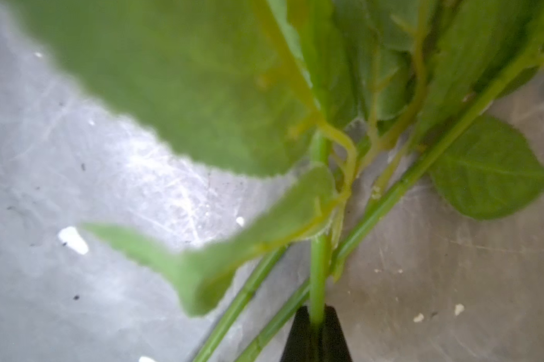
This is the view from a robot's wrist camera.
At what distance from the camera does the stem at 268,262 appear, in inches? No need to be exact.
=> 4in
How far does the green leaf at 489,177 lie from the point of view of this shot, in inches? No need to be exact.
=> 4in
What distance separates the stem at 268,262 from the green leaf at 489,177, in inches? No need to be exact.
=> 3in
